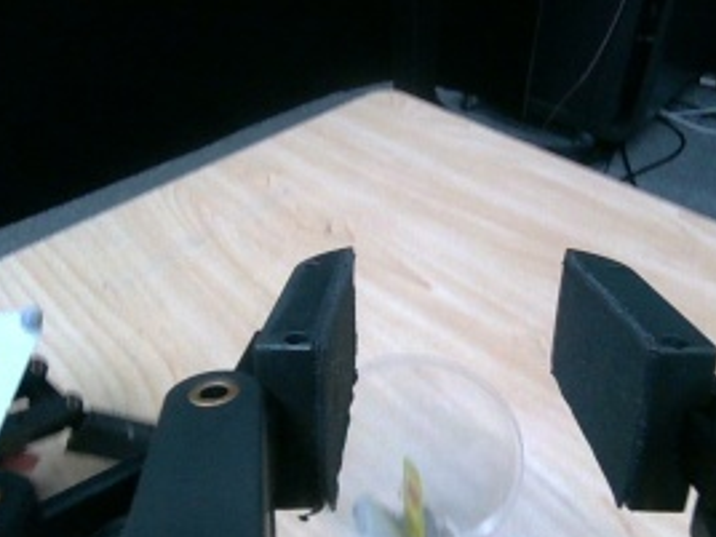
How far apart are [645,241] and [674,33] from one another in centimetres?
135.9

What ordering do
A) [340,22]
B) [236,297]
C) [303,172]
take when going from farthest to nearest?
1. [340,22]
2. [303,172]
3. [236,297]

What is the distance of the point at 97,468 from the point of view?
288 millimetres

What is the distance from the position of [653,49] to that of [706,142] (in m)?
0.461

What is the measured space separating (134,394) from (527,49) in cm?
146.8

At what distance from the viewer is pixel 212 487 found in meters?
0.056

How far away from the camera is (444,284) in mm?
373

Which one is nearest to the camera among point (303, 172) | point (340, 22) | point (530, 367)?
point (530, 367)

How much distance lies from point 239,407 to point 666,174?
5.805 feet

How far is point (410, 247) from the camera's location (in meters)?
0.406

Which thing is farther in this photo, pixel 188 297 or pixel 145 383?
pixel 188 297

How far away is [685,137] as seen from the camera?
5.666 ft

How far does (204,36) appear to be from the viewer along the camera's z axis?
4.499ft

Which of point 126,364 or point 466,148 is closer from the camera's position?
point 126,364

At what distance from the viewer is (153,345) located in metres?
0.348

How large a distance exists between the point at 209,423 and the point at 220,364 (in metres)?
0.279

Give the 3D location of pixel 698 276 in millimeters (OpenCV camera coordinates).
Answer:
(223, 5, 365)

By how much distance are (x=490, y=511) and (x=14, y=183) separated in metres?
1.331

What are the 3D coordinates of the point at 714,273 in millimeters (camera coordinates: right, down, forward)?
(235, 3, 365)

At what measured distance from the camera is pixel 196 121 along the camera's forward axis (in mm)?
1453

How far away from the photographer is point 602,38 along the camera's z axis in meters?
1.364

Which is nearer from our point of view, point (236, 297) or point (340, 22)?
point (236, 297)

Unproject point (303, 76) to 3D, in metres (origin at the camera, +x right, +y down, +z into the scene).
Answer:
(-0.147, -0.527, 1.607)
